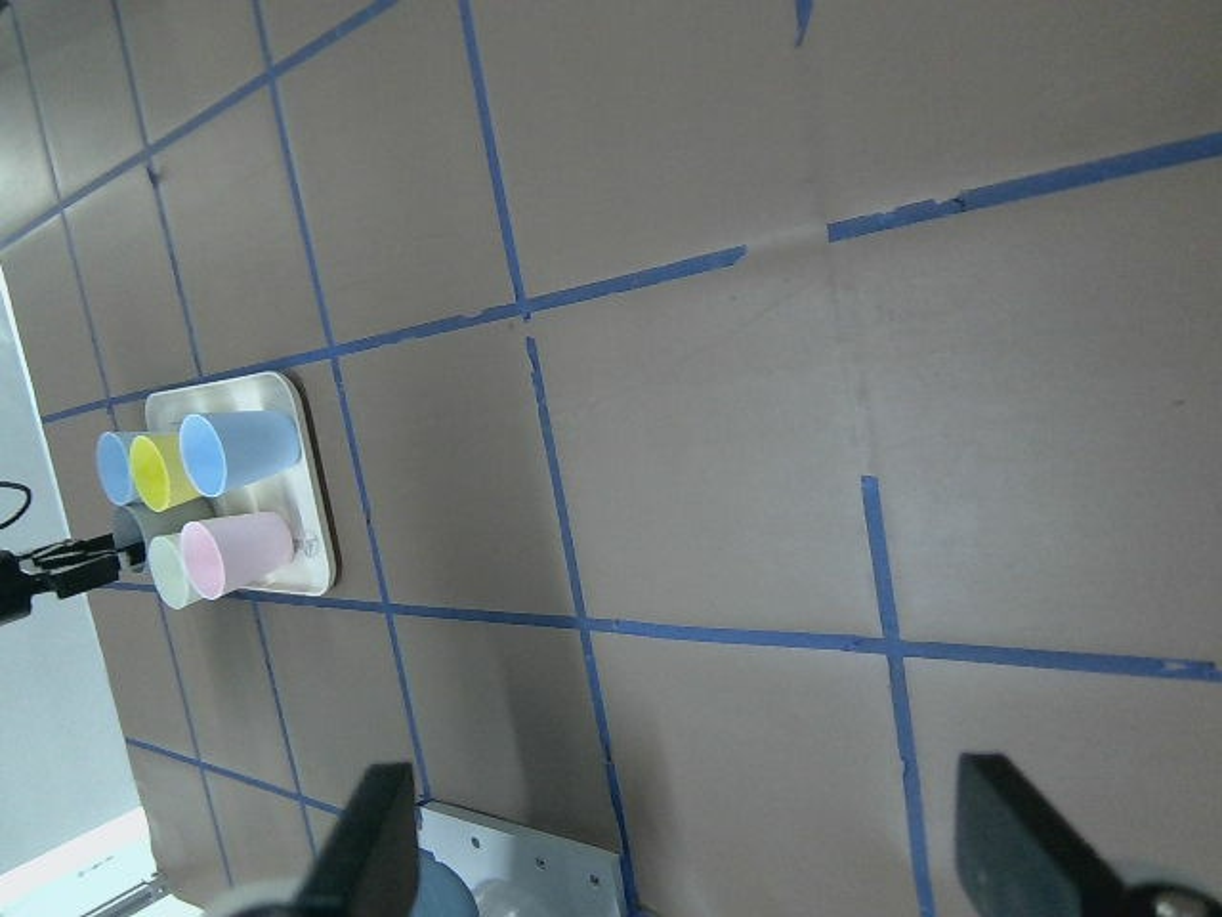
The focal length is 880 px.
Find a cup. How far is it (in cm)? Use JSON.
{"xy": [231, 553], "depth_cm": 84.1}
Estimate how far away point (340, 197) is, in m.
0.734
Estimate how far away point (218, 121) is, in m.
0.817
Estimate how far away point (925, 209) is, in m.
0.453
